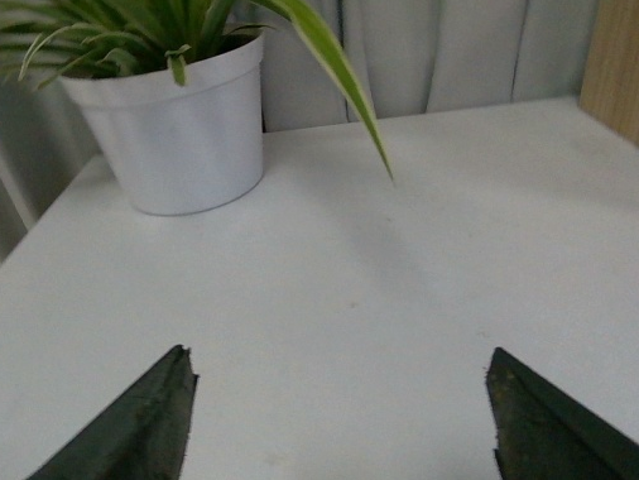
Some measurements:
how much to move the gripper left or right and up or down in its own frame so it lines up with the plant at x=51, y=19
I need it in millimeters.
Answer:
Left by 192 mm and up by 44 mm.
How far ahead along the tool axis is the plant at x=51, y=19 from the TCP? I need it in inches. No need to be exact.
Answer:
14 in.
